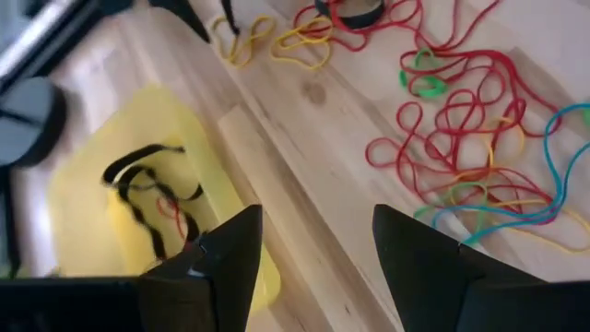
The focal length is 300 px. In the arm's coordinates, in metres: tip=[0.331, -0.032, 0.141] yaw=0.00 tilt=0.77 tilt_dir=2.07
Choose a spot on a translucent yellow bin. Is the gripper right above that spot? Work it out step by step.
Translucent yellow bin: at (101, 240)
Where the gripper would land: (389, 244)
Error right in the image ≈ -0.320 m
Error up in the image ≈ 0.010 m
Image right, in the arm's axes = (cos(yaw), sin(yaw)) = (cos(0.00), sin(0.00)) = (1.000, 0.000)
Image up, in the arm's axes = (-sin(yaw), cos(yaw)) = (0.000, 1.000)
Move = error right × image right + error up × image up = -0.320 × (1.000, 0.000) + 0.010 × (0.000, 1.000) = (-0.320, 0.010) m
Target = tip + move = (0.331, -0.032) + (-0.320, 0.010) = (0.011, -0.022) m
Length of the move = √((-0.320)² + 0.010²) = 0.320 m
Lined up (within 0.02 m)? 0.320 ≥ 0.02, so no
